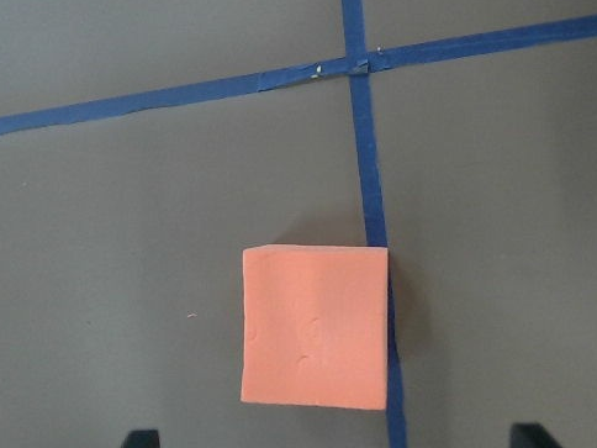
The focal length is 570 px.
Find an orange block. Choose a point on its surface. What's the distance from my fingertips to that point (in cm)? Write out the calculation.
Where the fingertips would meet: at (331, 439), depth ≈ 16.0 cm
Orange block: at (315, 299), depth ≈ 22.5 cm
Forward = object depth − fingertip depth = 22.5 − 16.0 = 6.5 cm
Right of the fingertips ≈ -0.2 cm
Down from the fingertips ≈ -3.2 cm
Total distance = √(forward² + right² + down²) = √(6.5² + (-0.2)² + (-3.2)²) = 7.2 cm
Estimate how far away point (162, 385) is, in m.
0.298
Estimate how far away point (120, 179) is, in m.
0.298
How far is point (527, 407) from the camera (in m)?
0.273
